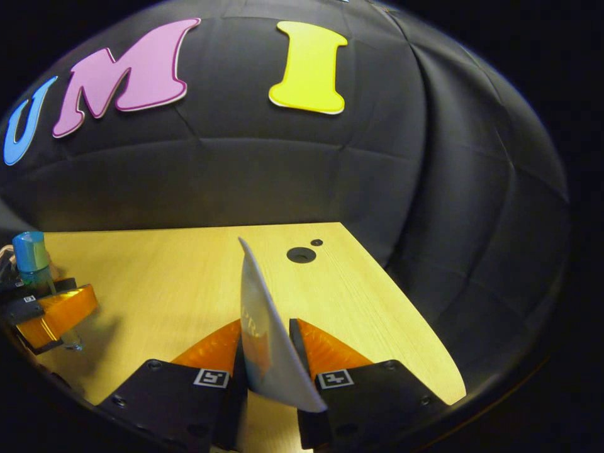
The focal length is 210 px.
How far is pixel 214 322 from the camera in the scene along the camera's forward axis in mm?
212

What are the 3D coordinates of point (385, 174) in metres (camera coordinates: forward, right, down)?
(0.467, 0.217, -0.148)

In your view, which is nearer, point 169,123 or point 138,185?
point 169,123

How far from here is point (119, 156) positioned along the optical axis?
10.22 inches

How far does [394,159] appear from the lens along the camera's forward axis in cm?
45.2

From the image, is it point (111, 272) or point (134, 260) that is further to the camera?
point (134, 260)

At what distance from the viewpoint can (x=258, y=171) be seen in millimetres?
384

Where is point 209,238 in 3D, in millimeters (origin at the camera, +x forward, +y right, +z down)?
(399, -198, 30)

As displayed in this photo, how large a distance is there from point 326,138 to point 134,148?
0.393 metres

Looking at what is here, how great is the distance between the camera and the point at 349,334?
0.706 ft

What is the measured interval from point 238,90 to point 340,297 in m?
0.430

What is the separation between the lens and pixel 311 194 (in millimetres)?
446

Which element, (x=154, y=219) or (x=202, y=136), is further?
(x=154, y=219)

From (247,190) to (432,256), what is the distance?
540mm

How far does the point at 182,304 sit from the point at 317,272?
8.72 inches

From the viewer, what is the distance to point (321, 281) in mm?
310

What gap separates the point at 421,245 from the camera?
52.9cm
